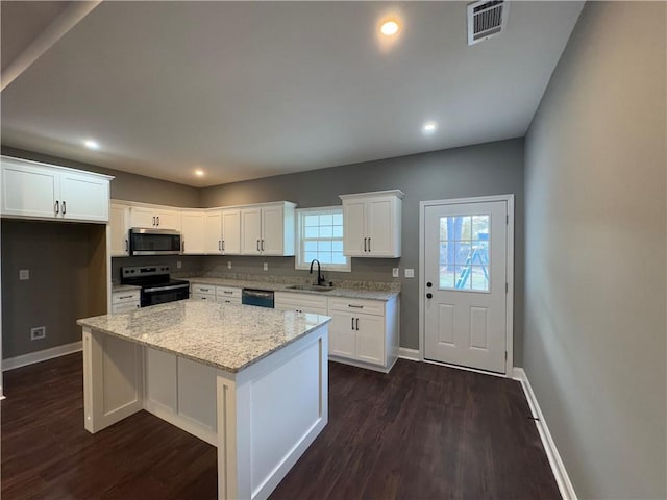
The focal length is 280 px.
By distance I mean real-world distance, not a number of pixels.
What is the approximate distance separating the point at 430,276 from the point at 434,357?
3.42ft

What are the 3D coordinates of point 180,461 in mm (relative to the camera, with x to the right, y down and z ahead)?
(-1060, 1472, 1915)

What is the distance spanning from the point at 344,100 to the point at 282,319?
1887mm

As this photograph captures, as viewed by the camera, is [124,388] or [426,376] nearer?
[124,388]

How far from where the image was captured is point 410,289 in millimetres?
3701

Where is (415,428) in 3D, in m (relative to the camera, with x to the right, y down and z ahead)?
(0.68, 1.48, 2.28)

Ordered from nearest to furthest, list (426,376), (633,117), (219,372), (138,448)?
(633,117) < (219,372) < (138,448) < (426,376)

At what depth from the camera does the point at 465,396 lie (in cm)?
277

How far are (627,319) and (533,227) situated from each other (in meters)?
1.86

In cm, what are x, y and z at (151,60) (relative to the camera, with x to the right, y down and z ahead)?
(-121, -126, 183)

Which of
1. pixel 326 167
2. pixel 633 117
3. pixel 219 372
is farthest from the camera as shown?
pixel 326 167

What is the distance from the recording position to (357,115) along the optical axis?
2.59 meters

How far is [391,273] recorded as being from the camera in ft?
12.6

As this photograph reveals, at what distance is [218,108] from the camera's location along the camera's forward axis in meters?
2.48

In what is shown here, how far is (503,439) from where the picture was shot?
7.05ft

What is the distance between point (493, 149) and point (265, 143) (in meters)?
2.69

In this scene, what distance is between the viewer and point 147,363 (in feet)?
7.94

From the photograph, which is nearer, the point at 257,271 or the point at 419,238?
the point at 419,238

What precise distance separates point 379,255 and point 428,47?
2342mm

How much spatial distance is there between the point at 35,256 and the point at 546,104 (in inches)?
227

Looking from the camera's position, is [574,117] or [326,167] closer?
[574,117]

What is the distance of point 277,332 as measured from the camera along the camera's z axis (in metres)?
1.87

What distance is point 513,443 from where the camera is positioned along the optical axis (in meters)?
2.10
